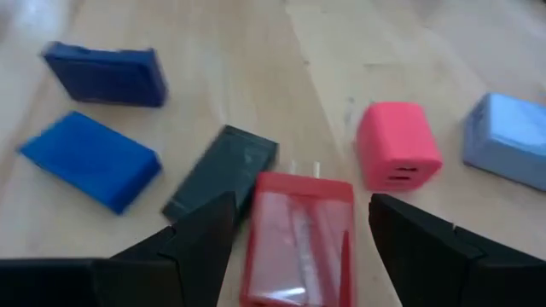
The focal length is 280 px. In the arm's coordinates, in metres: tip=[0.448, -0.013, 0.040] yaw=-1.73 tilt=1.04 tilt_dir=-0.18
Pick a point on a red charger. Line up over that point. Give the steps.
Red charger: pixel (294, 234)
Spot straight below the gripper: (299, 211)
Error right in the picture: about -0.003 m
Error up in the picture: about -0.010 m
Picture right, in the arm's axes = (cos(yaw), sin(yaw)) = (cos(-1.73), sin(-1.73)) = (-0.159, -0.987)
Picture up, in the arm's axes = (-sin(yaw), cos(yaw)) = (0.987, -0.159)
Move = error right * picture right + error up * picture up = -0.003 * (-0.159, -0.987) + (-0.010) * (0.987, -0.159) = (-0.009, 0.005) m
Target = tip + move = (0.448, -0.013) + (-0.009, 0.005) = (0.439, -0.008) m
Distance to move = sqrt((-0.009)^2 + 0.005^2) = 0.010 m
Already lined up (within 0.02 m)? 0.010 < 0.02, so yes
